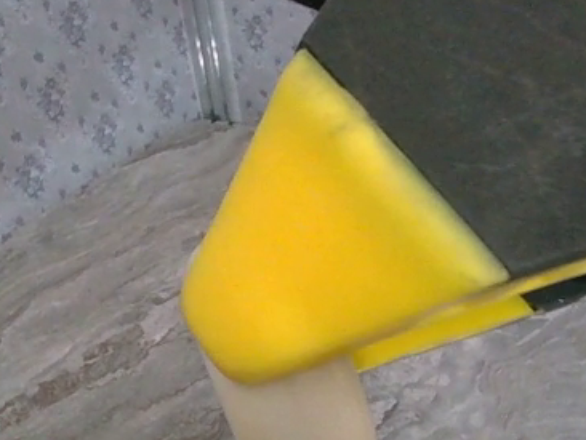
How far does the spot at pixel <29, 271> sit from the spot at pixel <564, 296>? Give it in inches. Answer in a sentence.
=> I'd say 21.2 inches.
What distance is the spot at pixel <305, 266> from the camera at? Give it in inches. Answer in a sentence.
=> I'd say 2.9 inches.
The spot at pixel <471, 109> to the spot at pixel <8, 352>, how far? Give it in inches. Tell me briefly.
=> Approximately 19.2 inches.
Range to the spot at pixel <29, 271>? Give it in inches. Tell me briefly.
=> 22.7 inches.
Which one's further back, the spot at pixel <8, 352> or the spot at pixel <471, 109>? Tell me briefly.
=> The spot at pixel <8, 352>, I'd say.
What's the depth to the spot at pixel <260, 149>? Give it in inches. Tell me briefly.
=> Around 3.0 inches.
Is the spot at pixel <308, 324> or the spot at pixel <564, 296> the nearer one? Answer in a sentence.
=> The nearer one is the spot at pixel <308, 324>.
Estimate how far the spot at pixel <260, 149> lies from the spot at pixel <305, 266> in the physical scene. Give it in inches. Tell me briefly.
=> Around 0.6 inches.
